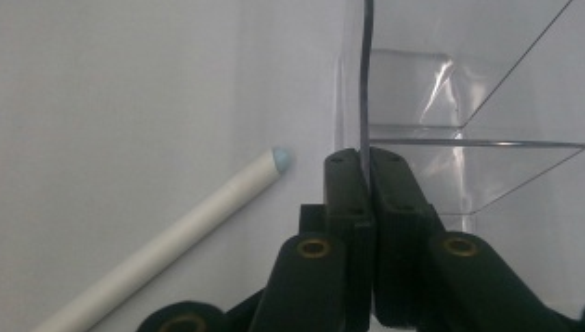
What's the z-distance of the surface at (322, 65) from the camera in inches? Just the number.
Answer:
7.9
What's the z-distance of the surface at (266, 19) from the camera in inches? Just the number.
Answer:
8.2
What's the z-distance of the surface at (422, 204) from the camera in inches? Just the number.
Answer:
3.0
